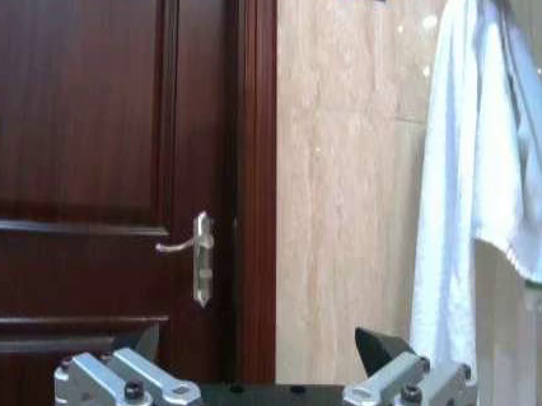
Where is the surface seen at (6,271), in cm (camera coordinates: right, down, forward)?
(-46.7, 9.2, 71.0)

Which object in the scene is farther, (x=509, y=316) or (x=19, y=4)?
(x=509, y=316)

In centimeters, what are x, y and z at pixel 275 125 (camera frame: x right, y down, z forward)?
(1.0, -11.1, 80.7)

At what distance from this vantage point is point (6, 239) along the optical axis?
714mm

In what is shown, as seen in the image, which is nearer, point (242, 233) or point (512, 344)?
point (242, 233)

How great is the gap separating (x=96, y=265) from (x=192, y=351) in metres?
0.225

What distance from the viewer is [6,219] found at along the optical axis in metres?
0.717

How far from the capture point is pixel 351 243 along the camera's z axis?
2.819ft

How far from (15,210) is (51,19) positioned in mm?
282

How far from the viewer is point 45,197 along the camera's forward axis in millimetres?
742

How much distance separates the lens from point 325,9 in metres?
0.896

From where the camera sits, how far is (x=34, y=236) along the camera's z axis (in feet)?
2.401

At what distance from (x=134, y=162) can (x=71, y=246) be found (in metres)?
0.166

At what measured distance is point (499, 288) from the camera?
915 mm

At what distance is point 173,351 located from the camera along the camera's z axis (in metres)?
0.805

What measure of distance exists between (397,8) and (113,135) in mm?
650

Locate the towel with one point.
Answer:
(486, 172)
